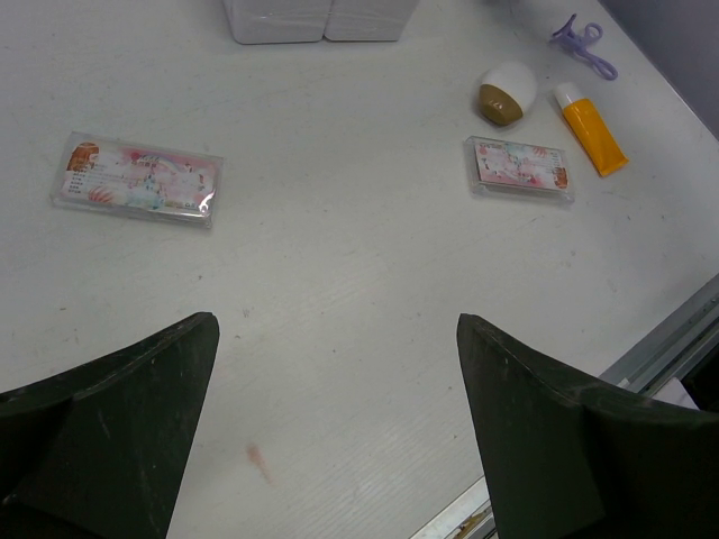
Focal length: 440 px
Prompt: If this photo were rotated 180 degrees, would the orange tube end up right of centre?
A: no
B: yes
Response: A: no

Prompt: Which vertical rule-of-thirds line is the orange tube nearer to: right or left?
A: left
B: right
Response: B: right

